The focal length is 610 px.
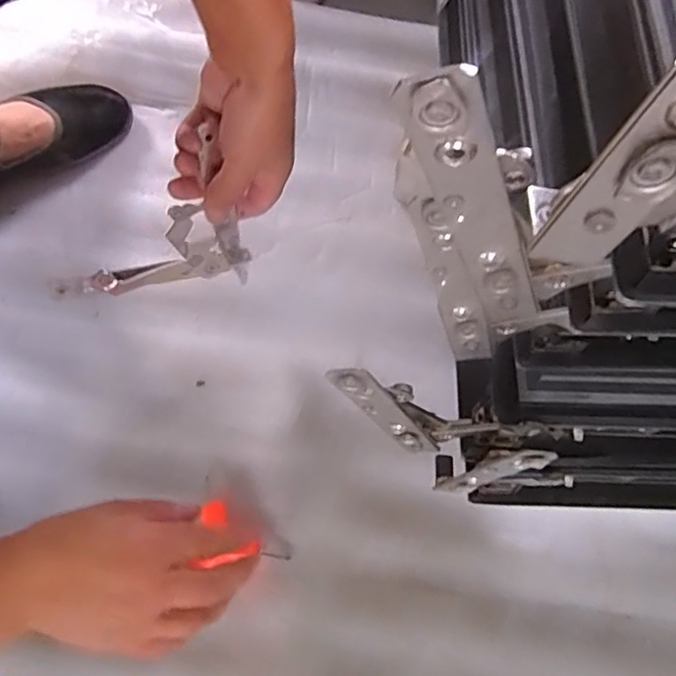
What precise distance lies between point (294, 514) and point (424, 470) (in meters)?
0.108

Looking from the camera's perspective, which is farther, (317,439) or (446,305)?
(317,439)

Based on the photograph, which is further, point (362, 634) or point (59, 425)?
point (59, 425)

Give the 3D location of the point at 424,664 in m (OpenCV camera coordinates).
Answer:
(0.061, 0.230, 0.427)

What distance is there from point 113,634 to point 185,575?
53 millimetres

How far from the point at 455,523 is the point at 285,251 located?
29.0 centimetres

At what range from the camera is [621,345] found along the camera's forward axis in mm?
318

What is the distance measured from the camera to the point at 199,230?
463 mm

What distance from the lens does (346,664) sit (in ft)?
1.362

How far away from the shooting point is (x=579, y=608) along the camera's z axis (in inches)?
18.30

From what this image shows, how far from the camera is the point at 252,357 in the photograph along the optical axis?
53.4 cm

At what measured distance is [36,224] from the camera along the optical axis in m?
0.597

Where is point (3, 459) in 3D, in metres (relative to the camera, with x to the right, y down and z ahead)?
(-0.283, 0.103, 0.514)

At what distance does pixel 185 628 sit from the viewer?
37.3 cm

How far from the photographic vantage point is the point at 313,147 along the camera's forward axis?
647 millimetres

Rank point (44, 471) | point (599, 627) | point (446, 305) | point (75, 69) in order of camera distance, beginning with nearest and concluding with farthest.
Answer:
1. point (446, 305)
2. point (599, 627)
3. point (44, 471)
4. point (75, 69)

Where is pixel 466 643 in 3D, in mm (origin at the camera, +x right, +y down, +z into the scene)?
(93, 223, 441)

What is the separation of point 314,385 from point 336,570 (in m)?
0.149

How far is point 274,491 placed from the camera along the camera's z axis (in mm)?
487

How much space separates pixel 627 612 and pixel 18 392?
537 mm

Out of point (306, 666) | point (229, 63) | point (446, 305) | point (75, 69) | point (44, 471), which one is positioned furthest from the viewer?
point (75, 69)

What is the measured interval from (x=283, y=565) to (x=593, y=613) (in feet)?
0.788

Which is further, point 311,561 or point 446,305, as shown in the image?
point 311,561
